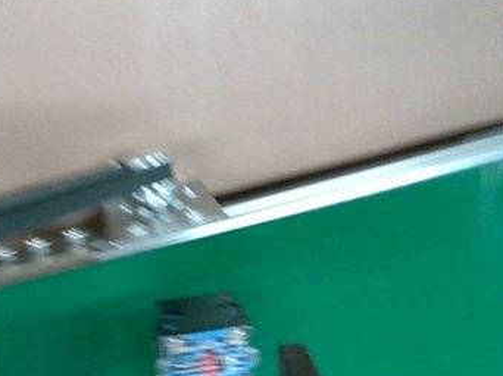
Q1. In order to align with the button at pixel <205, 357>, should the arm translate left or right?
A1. right

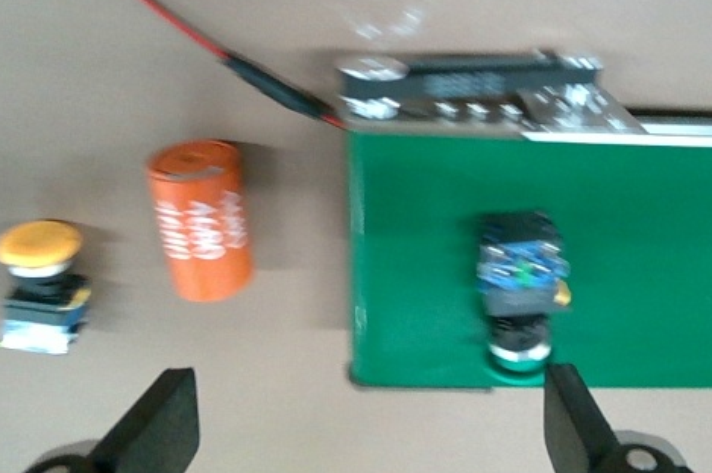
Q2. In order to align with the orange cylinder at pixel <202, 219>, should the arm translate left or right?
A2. left

